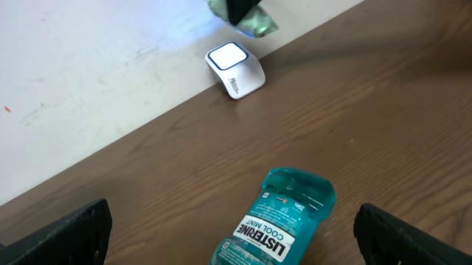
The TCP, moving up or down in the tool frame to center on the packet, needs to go 3 inches up.
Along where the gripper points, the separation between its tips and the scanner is 17 inches.
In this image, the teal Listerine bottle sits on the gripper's right.
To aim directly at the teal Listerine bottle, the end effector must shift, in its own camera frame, down.
